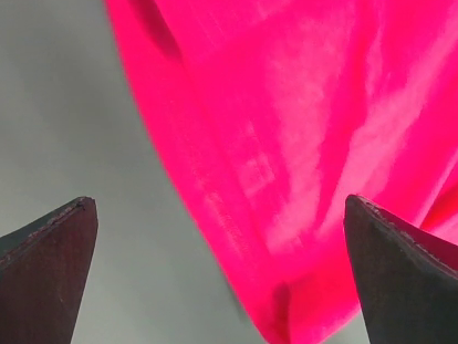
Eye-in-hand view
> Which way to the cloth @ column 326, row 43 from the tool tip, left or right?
right
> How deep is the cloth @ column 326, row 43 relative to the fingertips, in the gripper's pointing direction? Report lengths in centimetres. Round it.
about 11 centimetres
